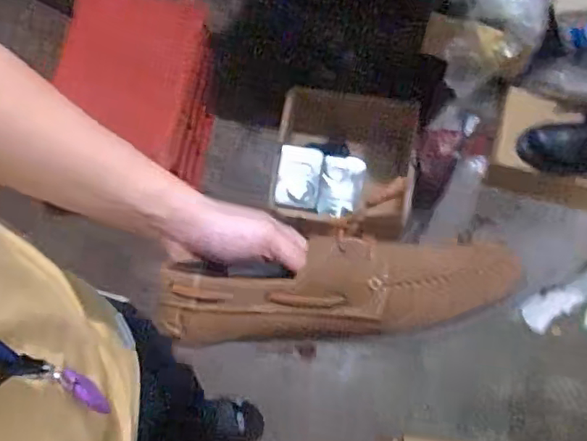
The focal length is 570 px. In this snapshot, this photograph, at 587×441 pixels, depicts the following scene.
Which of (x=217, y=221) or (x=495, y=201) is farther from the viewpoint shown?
(x=495, y=201)

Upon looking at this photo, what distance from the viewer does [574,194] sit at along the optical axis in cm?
114.8

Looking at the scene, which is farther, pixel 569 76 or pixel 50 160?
pixel 569 76

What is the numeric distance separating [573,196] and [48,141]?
104.8 cm

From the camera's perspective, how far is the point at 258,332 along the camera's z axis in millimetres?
412

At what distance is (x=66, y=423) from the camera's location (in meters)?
0.327

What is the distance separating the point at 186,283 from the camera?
41.7cm

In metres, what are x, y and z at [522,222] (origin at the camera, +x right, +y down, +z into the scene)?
(0.509, 0.005, 1.258)

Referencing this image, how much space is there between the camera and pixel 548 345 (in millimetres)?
1457

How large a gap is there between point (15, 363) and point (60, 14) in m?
1.538

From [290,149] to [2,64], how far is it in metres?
1.021

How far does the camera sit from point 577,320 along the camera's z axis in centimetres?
146.6

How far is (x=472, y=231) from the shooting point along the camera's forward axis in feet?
4.325

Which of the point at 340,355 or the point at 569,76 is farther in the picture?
the point at 340,355

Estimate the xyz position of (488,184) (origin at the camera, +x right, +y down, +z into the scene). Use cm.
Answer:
(42.3, -7.7, 123.1)

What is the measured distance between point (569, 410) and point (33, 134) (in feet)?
4.617

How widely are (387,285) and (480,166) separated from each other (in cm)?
92.0

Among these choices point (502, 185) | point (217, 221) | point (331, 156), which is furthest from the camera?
point (331, 156)

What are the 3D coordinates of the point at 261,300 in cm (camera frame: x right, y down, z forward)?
(-2.3, 5.7, 40.3)

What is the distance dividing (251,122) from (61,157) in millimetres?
1295

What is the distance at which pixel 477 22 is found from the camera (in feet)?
3.454

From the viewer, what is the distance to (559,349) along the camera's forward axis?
1.447 meters

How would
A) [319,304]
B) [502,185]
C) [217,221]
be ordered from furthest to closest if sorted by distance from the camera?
[502,185], [217,221], [319,304]
